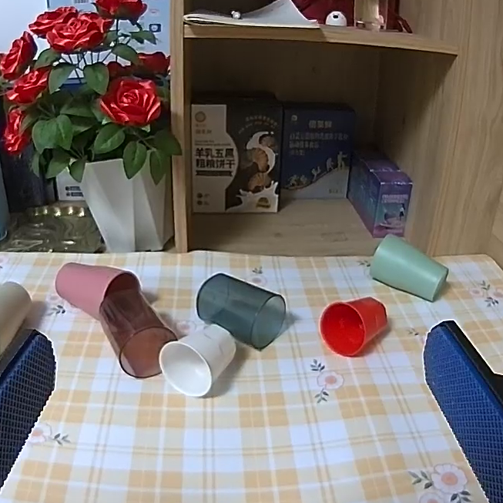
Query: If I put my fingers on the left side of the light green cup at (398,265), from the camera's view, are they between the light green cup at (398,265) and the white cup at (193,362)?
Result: Yes
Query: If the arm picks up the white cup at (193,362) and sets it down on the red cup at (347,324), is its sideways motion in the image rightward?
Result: Yes
